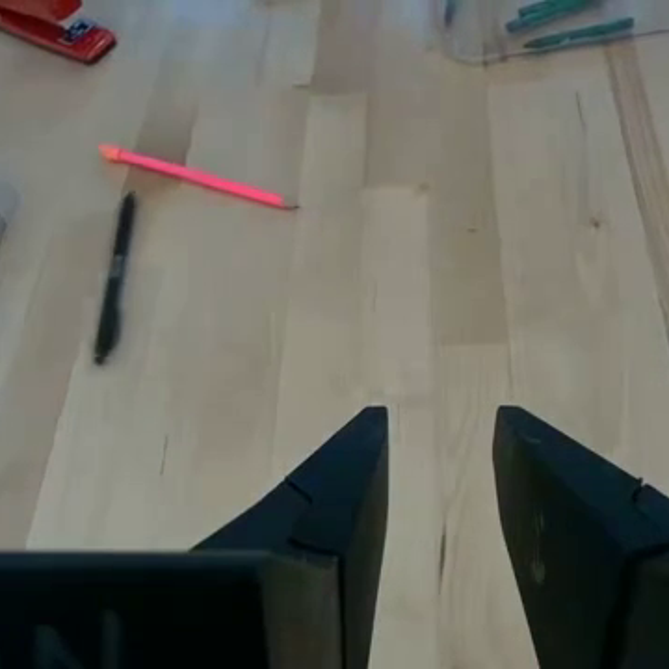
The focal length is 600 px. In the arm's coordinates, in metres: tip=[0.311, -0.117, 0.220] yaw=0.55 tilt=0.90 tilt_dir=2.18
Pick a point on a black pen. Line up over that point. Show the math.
Black pen: at (110, 309)
Going straight down, the gripper lands at: (442, 611)
Gap right in the image ≈ -0.219 m
Gap up in the image ≈ 0.193 m
Image right, in the arm's axes = (cos(yaw), sin(yaw)) = (cos(0.55), sin(0.55)) = (0.853, 0.523)
Image up, in the arm's axes = (-sin(yaw), cos(yaw)) = (-0.523, 0.853)
Move = gap right × image right + gap up × image up = -0.219 × (0.853, 0.523) + 0.193 × (-0.523, 0.853) = (-0.288, 0.050) m
Target = tip + move = (0.311, -0.117) + (-0.288, 0.050) = (0.023, -0.067) m
Length of the move = √((-0.288)² + 0.050²) = 0.292 m
Lined up already (within 0.02 m)? 0.292 ≥ 0.02, so no
